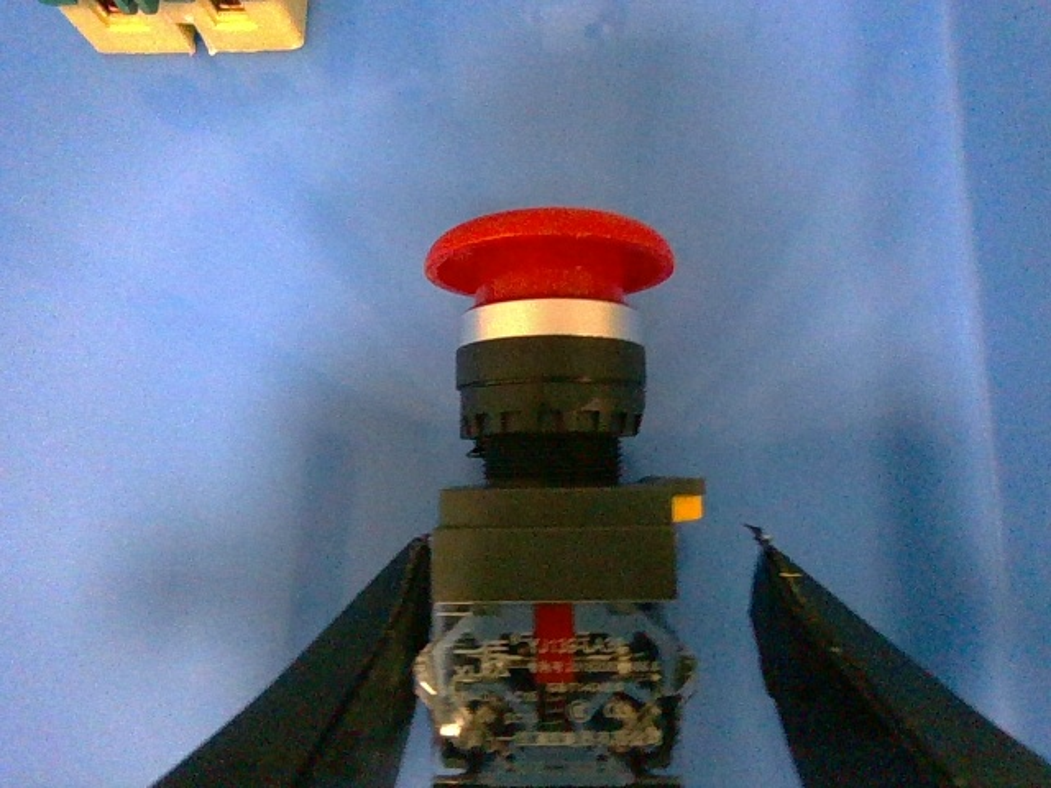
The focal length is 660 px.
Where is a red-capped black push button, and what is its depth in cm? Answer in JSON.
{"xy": [552, 279], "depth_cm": 8.9}
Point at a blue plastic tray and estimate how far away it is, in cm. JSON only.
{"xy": [197, 361], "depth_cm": 12.5}
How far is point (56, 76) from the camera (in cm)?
13.7
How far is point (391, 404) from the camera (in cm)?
12.2
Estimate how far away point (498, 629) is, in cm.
8.1
